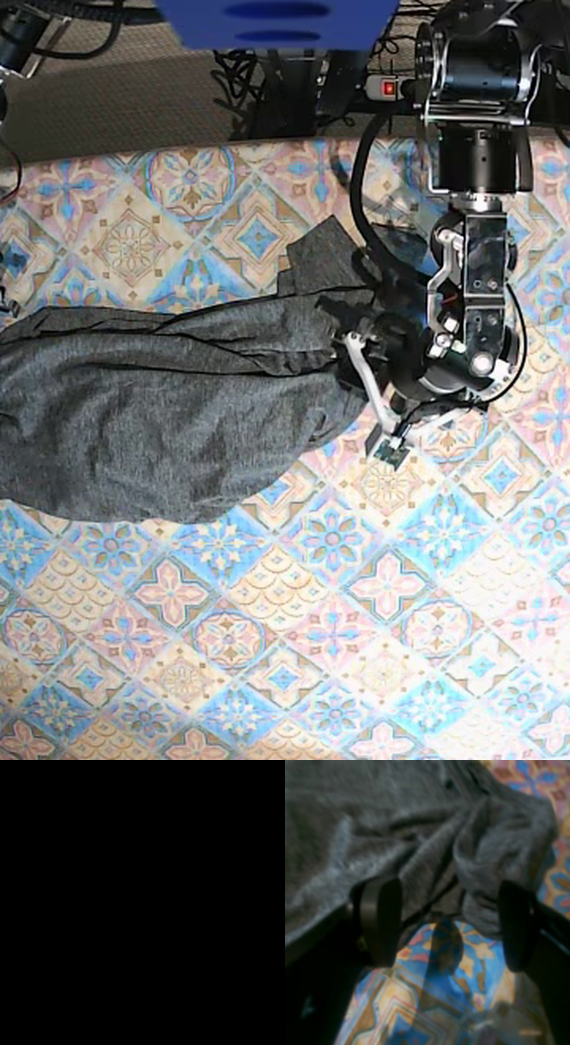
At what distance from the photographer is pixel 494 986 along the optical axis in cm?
16.9

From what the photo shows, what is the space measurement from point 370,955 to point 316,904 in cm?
10.8

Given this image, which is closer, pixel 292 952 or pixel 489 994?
pixel 292 952

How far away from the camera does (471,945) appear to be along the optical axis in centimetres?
17.9

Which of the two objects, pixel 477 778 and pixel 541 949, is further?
pixel 477 778

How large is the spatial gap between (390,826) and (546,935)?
0.519 ft

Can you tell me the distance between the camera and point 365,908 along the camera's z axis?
3.32 inches

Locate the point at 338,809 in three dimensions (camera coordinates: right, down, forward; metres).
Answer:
(-0.077, -0.081, 0.195)

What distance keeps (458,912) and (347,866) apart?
99 millimetres

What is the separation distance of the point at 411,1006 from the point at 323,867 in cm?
13.3

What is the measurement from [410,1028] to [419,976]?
38 millimetres

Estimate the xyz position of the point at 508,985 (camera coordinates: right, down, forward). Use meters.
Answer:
(0.065, 0.066, 0.168)

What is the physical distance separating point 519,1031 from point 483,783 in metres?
0.206

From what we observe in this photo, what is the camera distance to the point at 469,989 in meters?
0.170

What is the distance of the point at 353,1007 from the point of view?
174 millimetres

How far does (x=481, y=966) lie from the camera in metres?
0.174

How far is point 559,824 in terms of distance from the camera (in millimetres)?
203

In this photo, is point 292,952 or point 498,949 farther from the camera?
point 498,949

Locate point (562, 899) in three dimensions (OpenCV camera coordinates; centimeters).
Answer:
(12.0, -0.2, 18.2)

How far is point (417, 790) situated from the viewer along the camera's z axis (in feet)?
0.645

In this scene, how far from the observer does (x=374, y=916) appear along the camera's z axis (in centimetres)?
8.4
